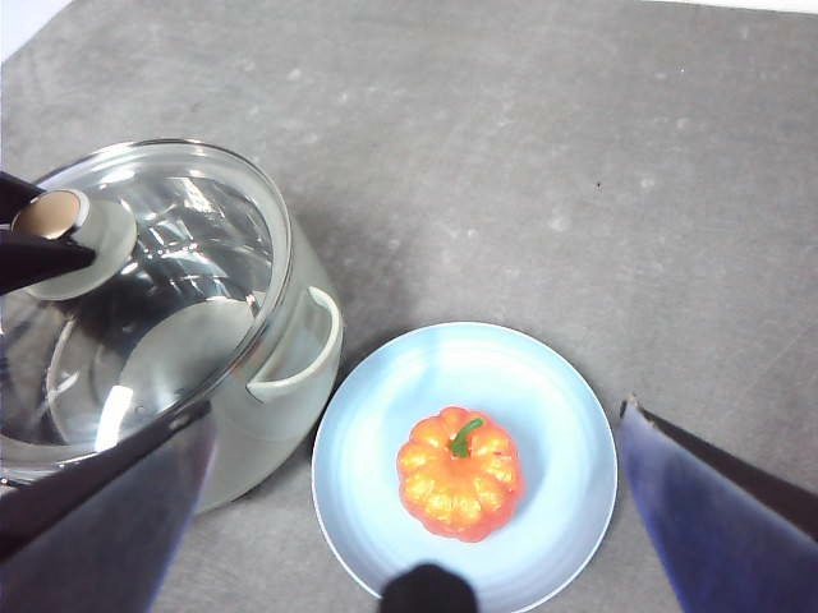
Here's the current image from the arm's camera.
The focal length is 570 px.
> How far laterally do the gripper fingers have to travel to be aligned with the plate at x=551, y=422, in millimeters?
93 mm to the right.
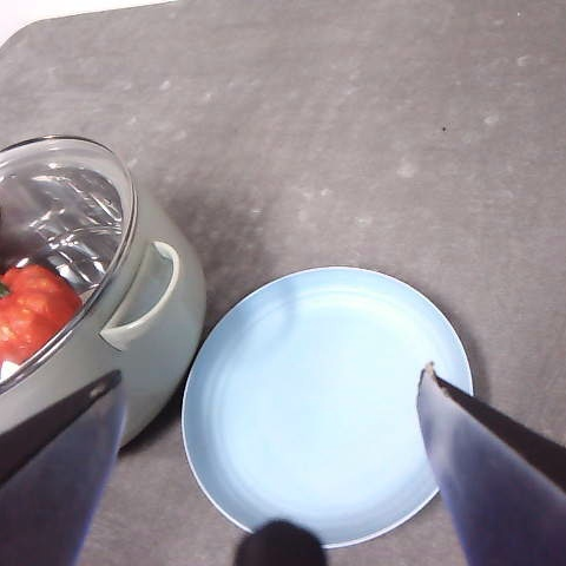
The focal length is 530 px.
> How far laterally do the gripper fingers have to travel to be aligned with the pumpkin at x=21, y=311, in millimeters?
177 mm to the left.
